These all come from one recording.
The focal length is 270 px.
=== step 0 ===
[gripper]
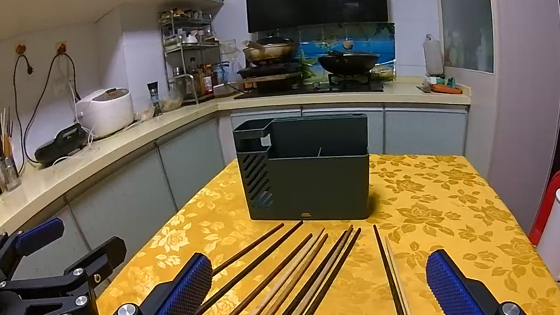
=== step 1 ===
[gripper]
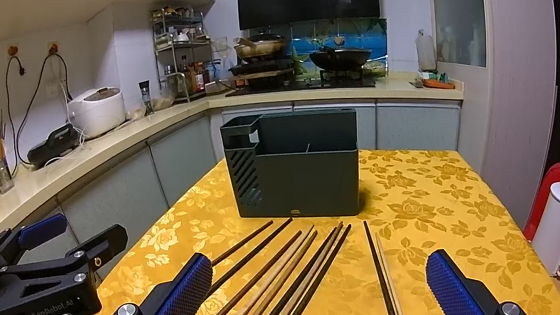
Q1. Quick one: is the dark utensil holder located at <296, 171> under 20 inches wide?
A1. Yes.

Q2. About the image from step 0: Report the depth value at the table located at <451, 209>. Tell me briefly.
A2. Looks like 17.4 inches.

